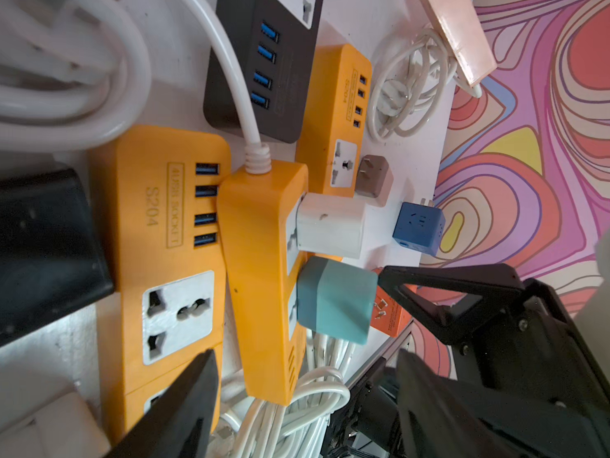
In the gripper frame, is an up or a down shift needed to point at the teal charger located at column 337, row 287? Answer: down
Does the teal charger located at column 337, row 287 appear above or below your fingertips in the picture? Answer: above
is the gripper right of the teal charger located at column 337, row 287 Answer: no
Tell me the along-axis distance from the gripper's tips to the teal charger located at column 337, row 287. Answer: 0.075 meters
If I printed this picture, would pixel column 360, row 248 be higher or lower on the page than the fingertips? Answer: higher
